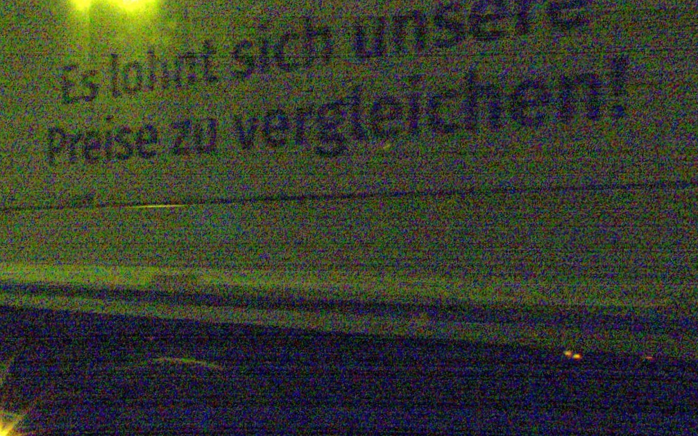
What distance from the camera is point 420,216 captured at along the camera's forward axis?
5.20 feet

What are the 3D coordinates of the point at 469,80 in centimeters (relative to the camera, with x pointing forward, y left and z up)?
(158, -26, 30)

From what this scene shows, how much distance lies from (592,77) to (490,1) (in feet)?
0.90

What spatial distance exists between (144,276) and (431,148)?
35.8 inches

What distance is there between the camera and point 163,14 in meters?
2.02

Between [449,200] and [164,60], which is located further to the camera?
[164,60]

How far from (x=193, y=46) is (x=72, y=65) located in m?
0.44

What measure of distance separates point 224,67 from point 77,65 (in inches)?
21.0

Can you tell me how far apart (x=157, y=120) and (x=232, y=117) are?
316mm

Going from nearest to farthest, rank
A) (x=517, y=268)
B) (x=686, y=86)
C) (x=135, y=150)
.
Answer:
1. (x=686, y=86)
2. (x=517, y=268)
3. (x=135, y=150)

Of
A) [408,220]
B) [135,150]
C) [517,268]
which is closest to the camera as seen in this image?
[517,268]

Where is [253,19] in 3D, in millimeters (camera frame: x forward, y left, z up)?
(1707, 244, 484)

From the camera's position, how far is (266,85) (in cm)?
182

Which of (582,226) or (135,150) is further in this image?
(135,150)

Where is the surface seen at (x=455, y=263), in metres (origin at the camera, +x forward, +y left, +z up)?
(1.53, -0.23, -0.09)

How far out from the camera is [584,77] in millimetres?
1487

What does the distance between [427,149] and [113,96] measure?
98 centimetres

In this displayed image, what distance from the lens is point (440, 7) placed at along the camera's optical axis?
1608 millimetres

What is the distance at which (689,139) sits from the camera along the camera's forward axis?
139 centimetres

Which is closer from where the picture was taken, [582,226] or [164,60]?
[582,226]

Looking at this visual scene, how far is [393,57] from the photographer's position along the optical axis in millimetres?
1673

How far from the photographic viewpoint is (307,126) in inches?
70.5

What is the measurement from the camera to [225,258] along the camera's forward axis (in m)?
1.94
